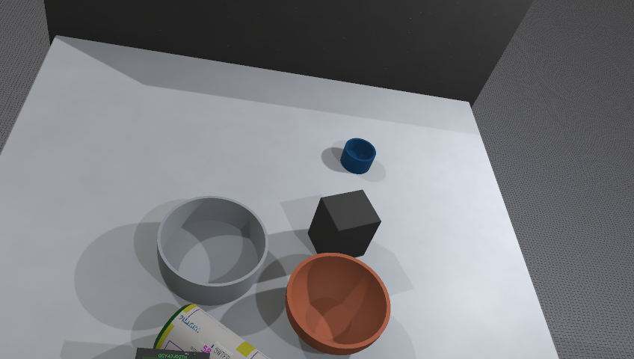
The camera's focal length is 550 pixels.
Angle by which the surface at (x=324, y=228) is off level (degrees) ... 90
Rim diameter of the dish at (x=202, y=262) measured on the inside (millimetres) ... 124
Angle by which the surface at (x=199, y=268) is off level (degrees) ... 0
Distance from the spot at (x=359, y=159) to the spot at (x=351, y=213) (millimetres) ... 162
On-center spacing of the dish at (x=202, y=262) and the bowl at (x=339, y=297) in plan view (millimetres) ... 165
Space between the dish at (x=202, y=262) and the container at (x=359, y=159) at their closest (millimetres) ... 206
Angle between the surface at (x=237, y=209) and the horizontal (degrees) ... 89
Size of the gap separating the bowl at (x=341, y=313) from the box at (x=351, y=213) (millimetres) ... 16
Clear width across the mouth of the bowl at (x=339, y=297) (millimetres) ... 115
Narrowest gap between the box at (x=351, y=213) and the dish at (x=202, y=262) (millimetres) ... 75
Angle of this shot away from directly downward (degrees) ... 44
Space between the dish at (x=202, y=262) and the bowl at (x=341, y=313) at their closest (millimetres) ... 37
